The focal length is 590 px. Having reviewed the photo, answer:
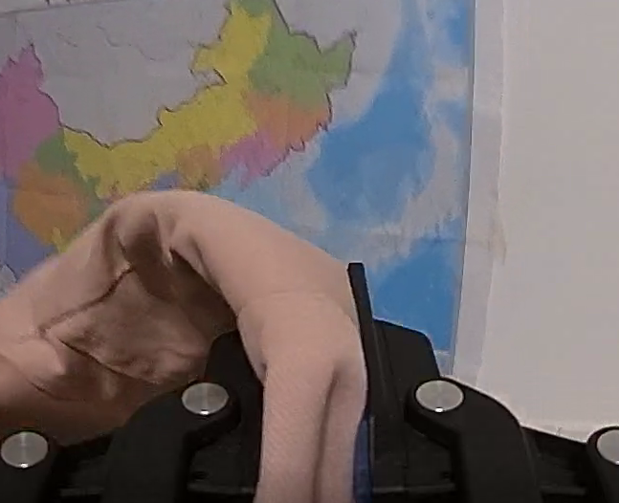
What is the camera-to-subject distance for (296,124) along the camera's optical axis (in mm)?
656

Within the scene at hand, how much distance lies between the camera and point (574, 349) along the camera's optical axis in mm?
581

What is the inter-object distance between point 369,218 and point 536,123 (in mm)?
204

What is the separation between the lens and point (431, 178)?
24.01 inches

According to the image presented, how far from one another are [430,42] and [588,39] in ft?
0.564

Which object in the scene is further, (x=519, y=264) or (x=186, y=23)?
(x=186, y=23)

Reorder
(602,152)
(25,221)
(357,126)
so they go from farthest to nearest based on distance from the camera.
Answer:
(25,221)
(357,126)
(602,152)

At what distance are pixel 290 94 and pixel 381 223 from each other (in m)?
0.179

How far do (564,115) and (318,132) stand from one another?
0.884 feet

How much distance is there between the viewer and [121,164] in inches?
29.46

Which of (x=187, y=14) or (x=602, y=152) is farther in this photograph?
(x=187, y=14)

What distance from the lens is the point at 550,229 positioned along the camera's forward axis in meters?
0.574

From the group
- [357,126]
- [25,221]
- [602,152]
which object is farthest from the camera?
[25,221]

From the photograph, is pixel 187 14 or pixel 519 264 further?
pixel 187 14

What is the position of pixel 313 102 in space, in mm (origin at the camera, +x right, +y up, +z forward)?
(4, 165, 645)

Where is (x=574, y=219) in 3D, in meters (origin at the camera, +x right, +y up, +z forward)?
(0.270, 0.025, 0.564)

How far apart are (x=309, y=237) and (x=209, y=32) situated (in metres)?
0.279

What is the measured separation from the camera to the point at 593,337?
0.572 m

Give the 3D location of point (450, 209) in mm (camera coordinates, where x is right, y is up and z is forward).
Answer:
(147, 41, 608)

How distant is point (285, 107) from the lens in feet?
2.158

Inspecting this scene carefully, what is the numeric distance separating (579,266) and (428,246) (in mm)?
163

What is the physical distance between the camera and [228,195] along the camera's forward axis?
69.7cm

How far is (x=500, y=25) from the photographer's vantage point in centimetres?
56.3
